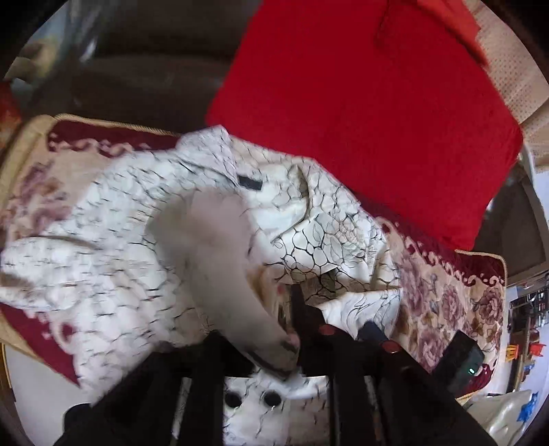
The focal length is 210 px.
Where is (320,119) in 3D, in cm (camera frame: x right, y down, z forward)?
(7.5, -18.4, 29.4)

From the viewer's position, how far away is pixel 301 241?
232mm

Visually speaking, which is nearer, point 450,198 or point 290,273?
point 290,273

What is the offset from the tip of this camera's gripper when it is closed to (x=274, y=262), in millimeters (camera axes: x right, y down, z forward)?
(1, -7, 82)

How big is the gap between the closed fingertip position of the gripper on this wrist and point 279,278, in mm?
75

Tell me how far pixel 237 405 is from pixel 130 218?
8.00 inches

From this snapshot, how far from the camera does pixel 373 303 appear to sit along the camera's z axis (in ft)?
0.613

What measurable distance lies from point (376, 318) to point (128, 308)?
0.240 metres

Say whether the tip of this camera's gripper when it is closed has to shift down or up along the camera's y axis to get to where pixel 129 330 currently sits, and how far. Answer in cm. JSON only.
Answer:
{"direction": "down", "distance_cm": 4.5}

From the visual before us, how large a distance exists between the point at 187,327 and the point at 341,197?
0.235 meters

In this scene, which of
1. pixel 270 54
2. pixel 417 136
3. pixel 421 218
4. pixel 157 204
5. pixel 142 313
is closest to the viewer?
pixel 142 313

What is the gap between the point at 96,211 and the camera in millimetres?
163

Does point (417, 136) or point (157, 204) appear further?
point (417, 136)

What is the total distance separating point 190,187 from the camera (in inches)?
8.43

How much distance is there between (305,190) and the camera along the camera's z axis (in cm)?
26.9

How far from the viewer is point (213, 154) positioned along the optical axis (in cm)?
24.9

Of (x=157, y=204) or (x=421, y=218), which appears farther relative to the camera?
(x=421, y=218)

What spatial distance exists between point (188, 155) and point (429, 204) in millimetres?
480

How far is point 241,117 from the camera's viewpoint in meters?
0.307

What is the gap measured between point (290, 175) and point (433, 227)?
39.2 centimetres

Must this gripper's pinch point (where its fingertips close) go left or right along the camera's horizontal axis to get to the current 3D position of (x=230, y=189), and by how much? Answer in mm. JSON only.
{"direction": "left", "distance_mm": 50}

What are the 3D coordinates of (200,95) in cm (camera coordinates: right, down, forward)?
(-12.2, -23.2, 27.9)

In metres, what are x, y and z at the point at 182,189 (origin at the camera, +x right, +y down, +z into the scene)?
(-0.098, -0.049, 0.209)

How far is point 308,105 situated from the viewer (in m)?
0.281

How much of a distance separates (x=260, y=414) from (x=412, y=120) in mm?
488

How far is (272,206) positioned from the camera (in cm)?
24.7

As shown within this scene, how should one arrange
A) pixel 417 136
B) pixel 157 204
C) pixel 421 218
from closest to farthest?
pixel 157 204 < pixel 417 136 < pixel 421 218
